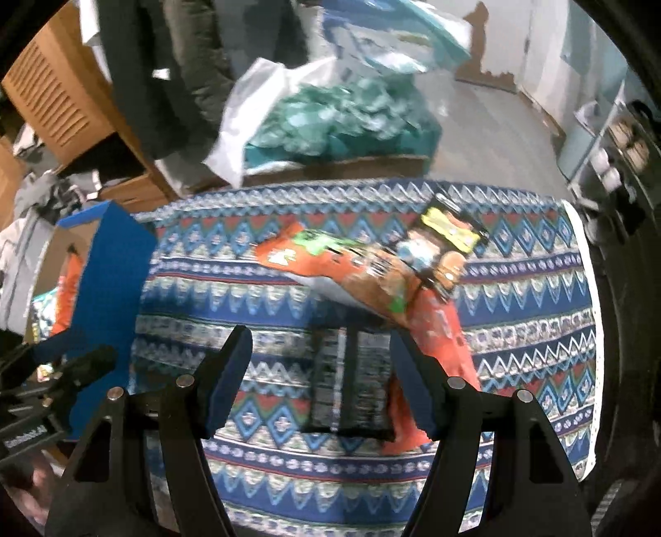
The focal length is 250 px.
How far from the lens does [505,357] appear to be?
0.207 m

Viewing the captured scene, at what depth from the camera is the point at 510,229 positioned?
25.2 cm

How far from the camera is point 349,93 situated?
13.28 inches

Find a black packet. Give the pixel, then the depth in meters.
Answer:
(351, 384), 0.200 meters

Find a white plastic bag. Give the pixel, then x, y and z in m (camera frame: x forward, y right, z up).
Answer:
(248,124), at (0.384, -0.125, 0.249)

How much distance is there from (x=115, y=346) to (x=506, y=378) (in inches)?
18.11

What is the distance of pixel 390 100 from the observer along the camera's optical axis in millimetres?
302

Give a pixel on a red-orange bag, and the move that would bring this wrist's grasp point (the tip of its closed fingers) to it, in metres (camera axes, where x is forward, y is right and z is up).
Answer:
(442, 331), offset (0.090, 0.116, -0.025)

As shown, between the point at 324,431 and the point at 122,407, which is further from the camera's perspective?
the point at 324,431

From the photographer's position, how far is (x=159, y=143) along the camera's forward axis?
44.3 centimetres

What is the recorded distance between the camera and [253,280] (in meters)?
0.285

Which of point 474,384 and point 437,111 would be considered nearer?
point 474,384

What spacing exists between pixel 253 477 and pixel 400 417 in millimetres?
160

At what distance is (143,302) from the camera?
29.3 centimetres

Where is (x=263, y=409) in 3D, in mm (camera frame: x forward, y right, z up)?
(227, -57, -145)

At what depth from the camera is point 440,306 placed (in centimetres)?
23.7

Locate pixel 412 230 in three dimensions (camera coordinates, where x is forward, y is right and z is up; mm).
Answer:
(255, 97, 39)

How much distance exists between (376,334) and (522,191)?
0.936 feet

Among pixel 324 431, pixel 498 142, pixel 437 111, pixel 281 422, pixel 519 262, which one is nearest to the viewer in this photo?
pixel 324 431

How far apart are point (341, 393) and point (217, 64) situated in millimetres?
521
